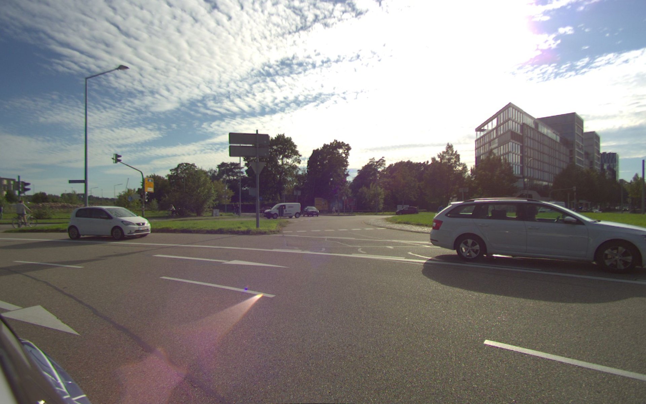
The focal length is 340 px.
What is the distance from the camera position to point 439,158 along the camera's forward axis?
6654 centimetres

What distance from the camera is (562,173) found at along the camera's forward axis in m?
78.7

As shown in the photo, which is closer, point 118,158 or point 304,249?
point 304,249

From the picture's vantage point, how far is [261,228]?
59.7ft

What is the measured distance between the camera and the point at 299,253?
10.00 meters

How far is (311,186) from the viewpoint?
7198 cm

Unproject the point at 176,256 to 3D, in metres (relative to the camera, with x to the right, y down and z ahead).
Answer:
(-4.19, 1.60, 9.94)

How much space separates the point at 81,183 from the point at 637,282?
2649 cm

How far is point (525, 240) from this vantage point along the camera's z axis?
7.35 m

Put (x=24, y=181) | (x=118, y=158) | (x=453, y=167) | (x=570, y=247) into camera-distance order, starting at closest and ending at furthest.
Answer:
(x=570, y=247)
(x=24, y=181)
(x=118, y=158)
(x=453, y=167)

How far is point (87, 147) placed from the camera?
22.0 m

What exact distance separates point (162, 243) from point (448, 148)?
6137 cm

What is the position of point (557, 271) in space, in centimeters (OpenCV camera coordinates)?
(483, 138, 678)

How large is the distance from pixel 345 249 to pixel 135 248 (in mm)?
7710

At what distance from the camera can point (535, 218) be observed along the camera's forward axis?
23.1ft

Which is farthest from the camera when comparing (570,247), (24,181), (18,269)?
(24,181)

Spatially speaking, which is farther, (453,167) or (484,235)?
(453,167)

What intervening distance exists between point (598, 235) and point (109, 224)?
17.0 metres

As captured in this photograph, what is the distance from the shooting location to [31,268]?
8.56m

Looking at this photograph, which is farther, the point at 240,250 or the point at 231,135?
the point at 231,135

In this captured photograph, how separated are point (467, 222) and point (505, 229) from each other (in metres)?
0.81

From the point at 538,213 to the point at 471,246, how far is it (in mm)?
1553

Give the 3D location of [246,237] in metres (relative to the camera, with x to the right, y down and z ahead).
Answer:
(-3.29, 1.62, 15.42)
